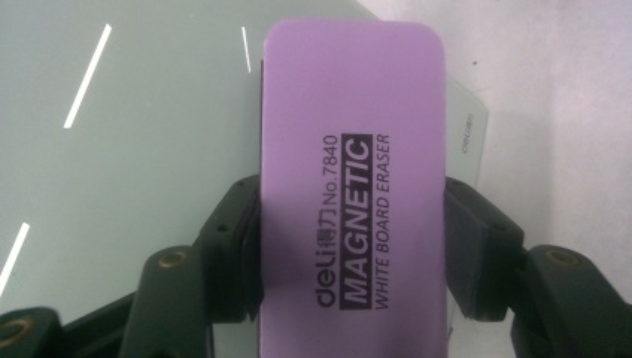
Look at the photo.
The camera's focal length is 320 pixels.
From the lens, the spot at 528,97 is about 0.172 metres away.
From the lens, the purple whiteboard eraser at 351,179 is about 0.079 metres away.
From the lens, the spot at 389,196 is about 0.079 metres away.
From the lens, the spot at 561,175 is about 0.153 metres away.
